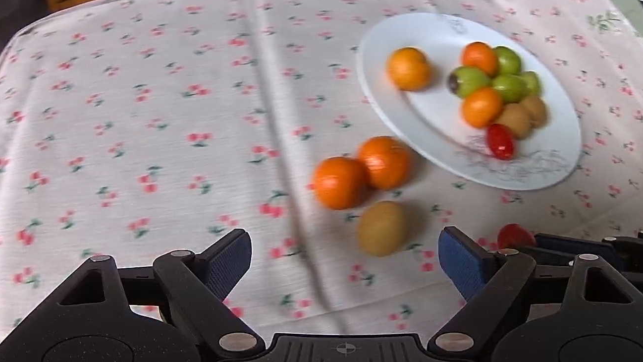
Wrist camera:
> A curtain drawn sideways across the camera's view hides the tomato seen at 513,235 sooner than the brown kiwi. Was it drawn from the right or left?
Right
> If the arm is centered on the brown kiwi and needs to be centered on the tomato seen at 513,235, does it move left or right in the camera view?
Right
